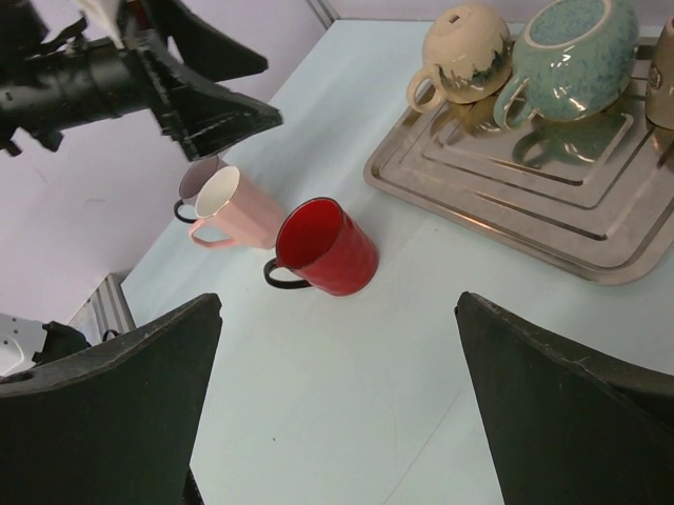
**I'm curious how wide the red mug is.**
Edge to edge, the red mug spans 11.5 cm.

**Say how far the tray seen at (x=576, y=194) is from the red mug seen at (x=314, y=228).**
Going straight from the tray seen at (x=576, y=194) to the red mug seen at (x=314, y=228) covers 27.2 cm.

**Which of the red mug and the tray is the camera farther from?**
Comparing how far the red mug and the tray are from the camera, the farther is the red mug.

